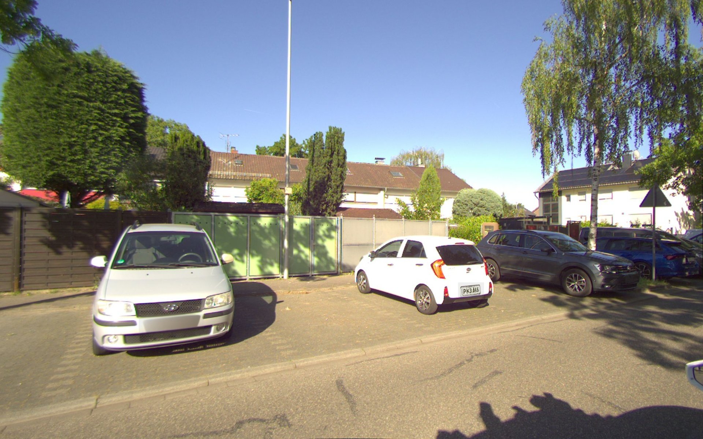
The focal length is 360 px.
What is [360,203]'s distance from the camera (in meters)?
32.9

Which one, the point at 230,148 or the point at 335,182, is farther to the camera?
the point at 230,148

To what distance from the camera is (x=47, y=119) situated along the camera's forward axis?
12681mm

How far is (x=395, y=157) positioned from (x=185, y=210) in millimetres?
36559

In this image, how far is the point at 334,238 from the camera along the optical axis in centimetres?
1208

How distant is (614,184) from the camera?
3719 centimetres

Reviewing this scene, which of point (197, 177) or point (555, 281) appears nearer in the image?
point (555, 281)

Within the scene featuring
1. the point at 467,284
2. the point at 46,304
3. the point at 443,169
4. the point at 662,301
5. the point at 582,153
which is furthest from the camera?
the point at 443,169

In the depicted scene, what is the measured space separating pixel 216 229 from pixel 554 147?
37.2ft

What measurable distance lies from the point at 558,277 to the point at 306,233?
7328 mm

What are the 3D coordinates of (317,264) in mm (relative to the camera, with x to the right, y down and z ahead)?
(-1194, 1332, 11729)

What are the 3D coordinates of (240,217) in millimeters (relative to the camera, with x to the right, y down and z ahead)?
(-3689, -130, 11651)

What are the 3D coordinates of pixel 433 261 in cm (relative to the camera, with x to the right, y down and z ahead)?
(155, 73, 702)

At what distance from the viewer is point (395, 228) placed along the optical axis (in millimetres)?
13472

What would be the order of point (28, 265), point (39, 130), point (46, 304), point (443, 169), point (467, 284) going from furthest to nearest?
point (443, 169)
point (39, 130)
point (28, 265)
point (46, 304)
point (467, 284)

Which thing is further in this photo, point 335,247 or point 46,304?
point 335,247

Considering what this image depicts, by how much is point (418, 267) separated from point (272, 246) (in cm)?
528

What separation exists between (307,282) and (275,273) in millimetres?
1066

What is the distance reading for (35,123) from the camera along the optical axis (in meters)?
12.5

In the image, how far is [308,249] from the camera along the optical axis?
11.5 meters

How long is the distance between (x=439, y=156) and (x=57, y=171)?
40658 millimetres

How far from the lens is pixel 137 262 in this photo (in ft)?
20.4

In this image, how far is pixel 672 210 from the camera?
3512 centimetres
